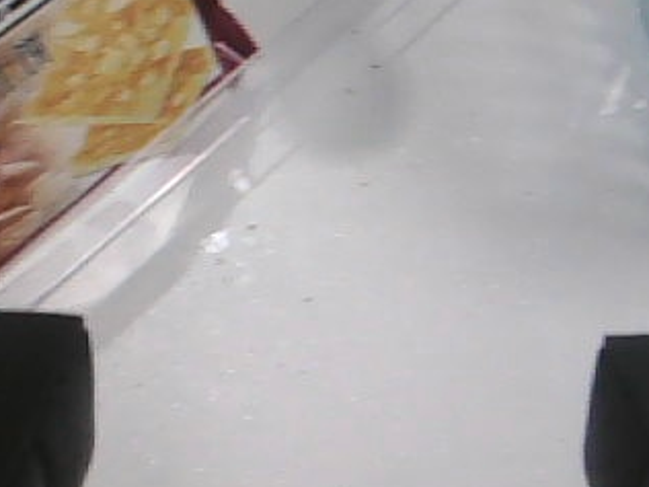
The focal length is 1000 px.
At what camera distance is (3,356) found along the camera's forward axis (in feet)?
0.346

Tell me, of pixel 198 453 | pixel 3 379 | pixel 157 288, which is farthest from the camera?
pixel 157 288

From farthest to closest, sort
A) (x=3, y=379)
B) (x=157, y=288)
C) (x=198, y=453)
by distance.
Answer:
(x=157, y=288) → (x=198, y=453) → (x=3, y=379)

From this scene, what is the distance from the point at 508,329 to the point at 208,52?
0.484 ft

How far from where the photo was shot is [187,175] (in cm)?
38.9

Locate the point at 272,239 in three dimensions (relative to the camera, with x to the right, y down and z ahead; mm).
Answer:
(-19, -2, 376)

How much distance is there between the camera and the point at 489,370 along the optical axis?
348mm

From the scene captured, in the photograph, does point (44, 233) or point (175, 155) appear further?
point (175, 155)

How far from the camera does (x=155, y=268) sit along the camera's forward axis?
0.374 meters

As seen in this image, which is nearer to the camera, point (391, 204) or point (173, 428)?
point (173, 428)

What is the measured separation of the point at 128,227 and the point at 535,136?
0.522 ft

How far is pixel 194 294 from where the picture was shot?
1.208 feet

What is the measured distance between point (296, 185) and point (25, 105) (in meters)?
0.108

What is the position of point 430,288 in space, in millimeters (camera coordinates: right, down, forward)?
(38, 16, 363)

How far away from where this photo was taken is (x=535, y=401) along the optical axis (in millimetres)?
342

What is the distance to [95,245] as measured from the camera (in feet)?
1.237

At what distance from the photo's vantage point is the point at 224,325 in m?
0.362

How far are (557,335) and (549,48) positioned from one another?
0.408ft

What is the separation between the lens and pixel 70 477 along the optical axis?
107mm

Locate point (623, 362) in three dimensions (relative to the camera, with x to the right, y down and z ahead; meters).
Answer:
(0.031, 0.012, 0.105)

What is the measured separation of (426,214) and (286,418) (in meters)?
0.091

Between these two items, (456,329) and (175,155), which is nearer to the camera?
(456,329)

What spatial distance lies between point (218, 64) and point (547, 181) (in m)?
0.132
